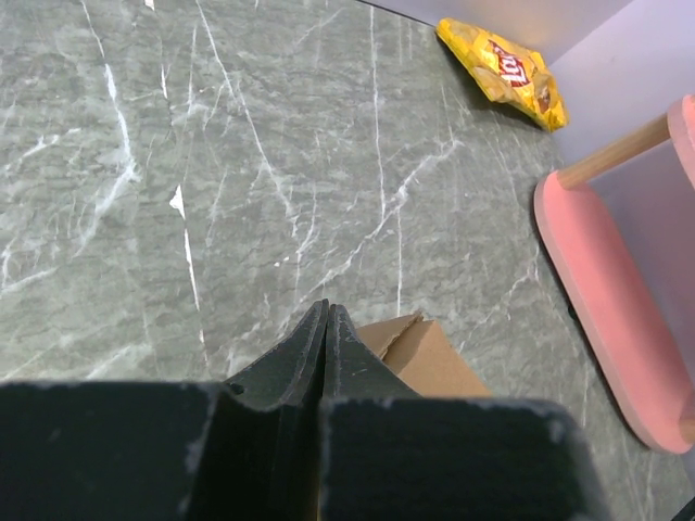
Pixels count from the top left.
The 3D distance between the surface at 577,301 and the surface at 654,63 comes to 38 cm.
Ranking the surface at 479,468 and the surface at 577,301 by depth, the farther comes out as the surface at 577,301.
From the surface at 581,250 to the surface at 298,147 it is 40 cm.
